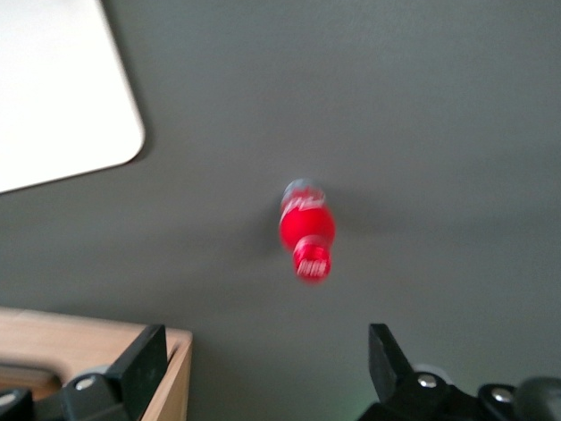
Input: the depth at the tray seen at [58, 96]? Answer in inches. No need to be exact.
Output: about 15 in
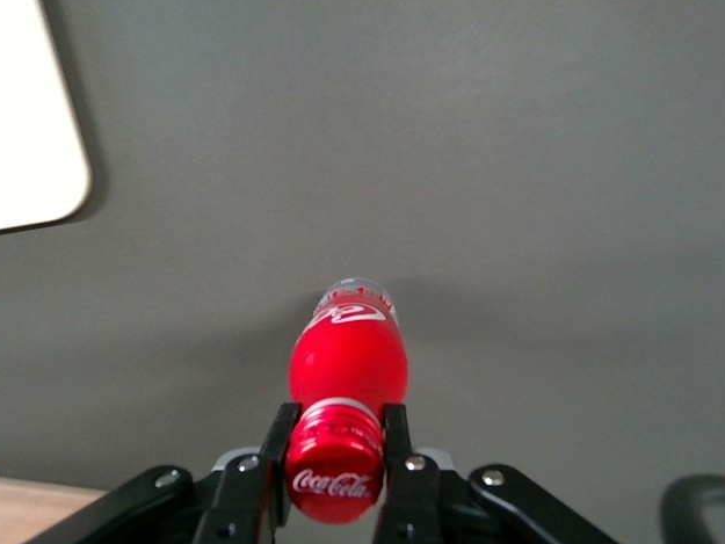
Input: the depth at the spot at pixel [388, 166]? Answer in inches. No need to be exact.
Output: about 13 in
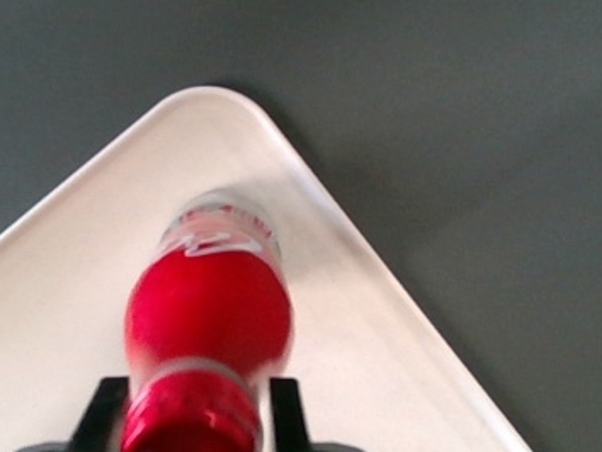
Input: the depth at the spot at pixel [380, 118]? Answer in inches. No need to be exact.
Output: about 12 in
